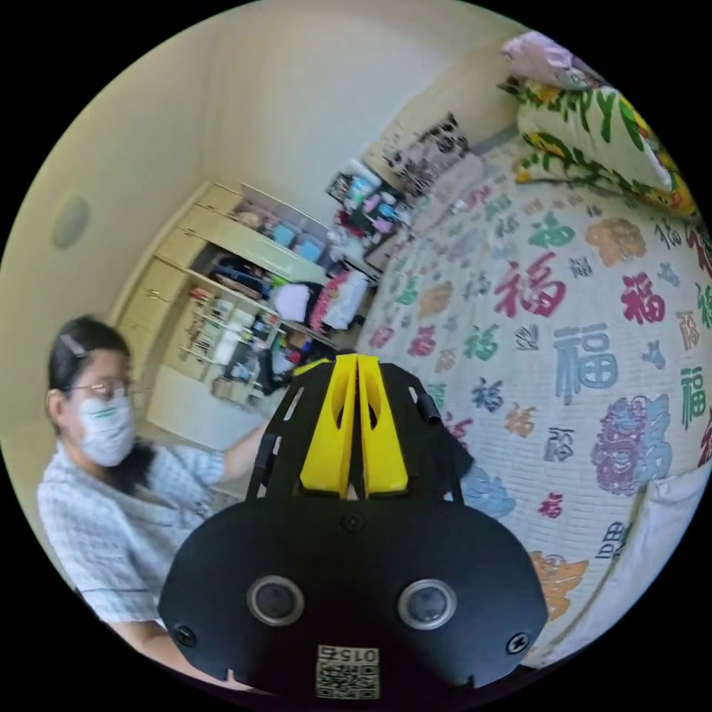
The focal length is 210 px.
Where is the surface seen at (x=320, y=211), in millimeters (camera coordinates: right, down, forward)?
(-394, -1557, 1814)

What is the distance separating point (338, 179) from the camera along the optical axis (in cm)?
134.2

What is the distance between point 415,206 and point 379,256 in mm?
551

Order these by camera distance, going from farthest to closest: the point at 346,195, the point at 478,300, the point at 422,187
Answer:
the point at 346,195
the point at 422,187
the point at 478,300

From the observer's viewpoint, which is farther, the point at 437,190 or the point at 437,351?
the point at 437,190

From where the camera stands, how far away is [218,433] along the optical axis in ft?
7.09

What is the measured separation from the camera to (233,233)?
1.75 meters

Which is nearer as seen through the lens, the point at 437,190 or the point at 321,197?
the point at 437,190

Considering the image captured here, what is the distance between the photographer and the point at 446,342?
20.65 inches

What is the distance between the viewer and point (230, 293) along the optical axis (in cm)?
186.2

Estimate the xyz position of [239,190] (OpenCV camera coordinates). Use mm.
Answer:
(-1380, -1988, 1696)

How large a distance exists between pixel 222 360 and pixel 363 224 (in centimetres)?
210.9

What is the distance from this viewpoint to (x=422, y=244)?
0.90 metres

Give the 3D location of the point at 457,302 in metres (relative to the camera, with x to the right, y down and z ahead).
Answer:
(0.286, -0.173, 0.544)

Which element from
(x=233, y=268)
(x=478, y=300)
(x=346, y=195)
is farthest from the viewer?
(x=233, y=268)

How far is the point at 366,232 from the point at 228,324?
1.86 m

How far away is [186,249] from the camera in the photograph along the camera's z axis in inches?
60.29

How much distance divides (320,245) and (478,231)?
2.20 meters

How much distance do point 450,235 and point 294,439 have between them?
3.076 feet

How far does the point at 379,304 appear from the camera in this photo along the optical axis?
1022mm

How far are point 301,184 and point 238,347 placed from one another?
185.3cm

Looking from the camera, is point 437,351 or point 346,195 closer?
point 437,351

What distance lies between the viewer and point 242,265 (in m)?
2.03
